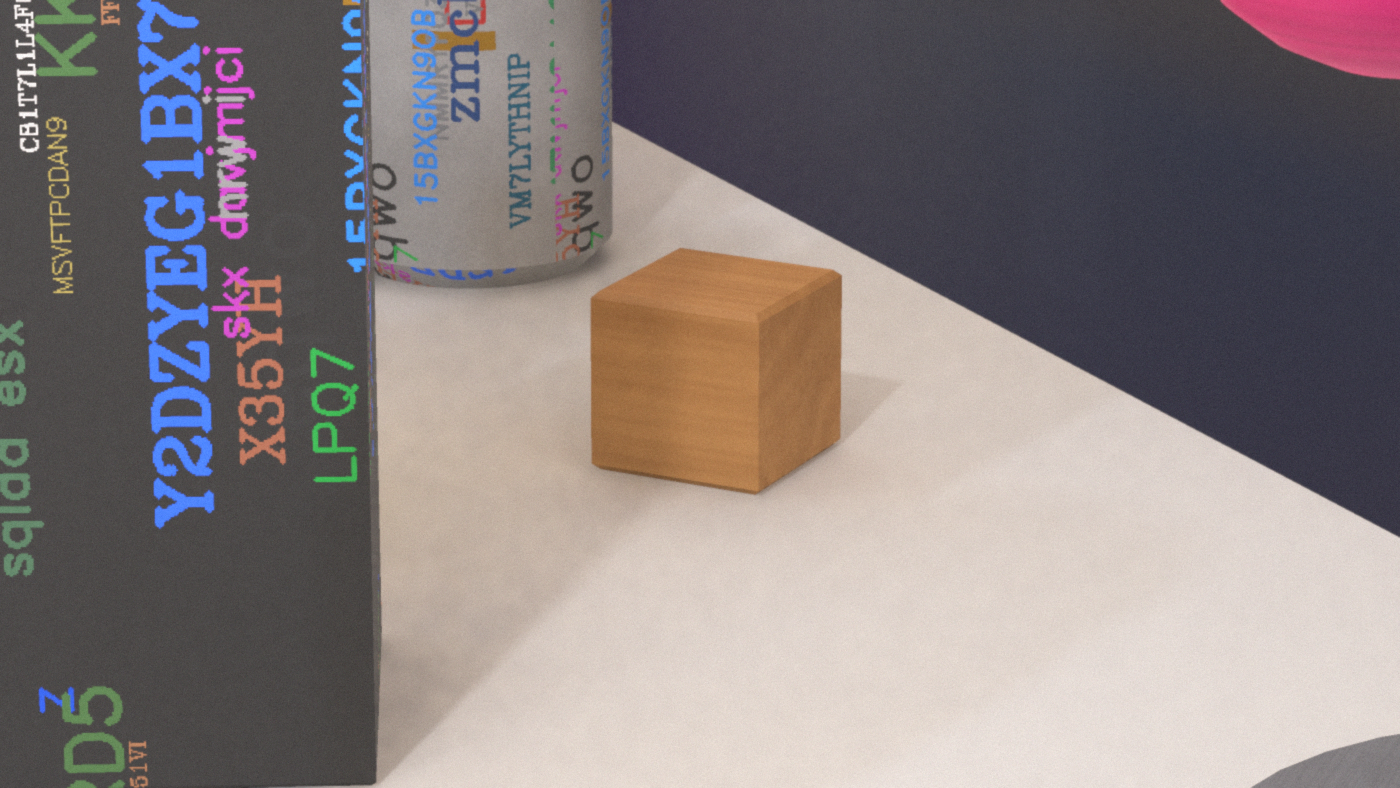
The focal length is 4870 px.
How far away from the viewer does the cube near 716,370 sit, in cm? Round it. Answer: 94 centimeters.
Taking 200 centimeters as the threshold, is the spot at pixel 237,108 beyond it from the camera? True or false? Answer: False.
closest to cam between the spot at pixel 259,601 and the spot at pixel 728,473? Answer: The spot at pixel 259,601.
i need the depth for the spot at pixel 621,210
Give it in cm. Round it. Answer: 114 centimeters.
